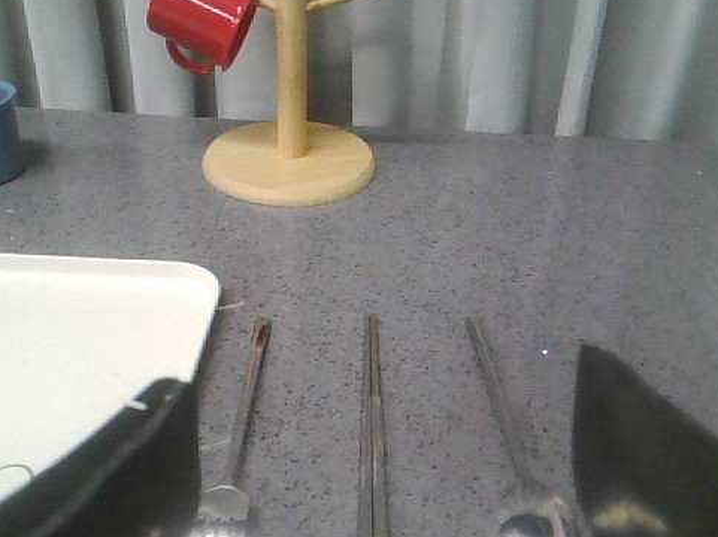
If the end effector travels 600mm straight along where it's pointed, does it stop short of the white plate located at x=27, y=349?
no

Which direction and how far sideways to align the fingertips with the white plate?
For the white plate: 203mm to the left.

